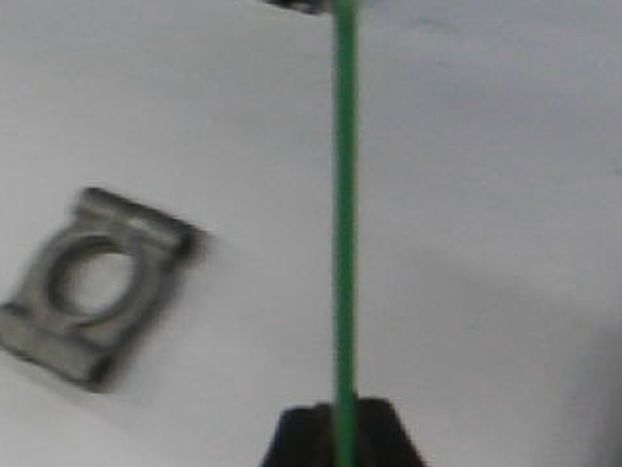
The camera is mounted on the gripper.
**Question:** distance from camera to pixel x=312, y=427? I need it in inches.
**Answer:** Roughly 4.1 in.

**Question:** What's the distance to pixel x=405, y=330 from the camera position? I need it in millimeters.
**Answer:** Approximately 257 mm.

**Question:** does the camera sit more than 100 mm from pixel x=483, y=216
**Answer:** yes

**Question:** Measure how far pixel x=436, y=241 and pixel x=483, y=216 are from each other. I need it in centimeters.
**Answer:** About 1.5 cm, straight-line.

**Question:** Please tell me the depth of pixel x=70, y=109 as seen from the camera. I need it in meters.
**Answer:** Approximately 0.313 m.

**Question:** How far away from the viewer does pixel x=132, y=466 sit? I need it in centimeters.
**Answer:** I'd say 25.3 cm.

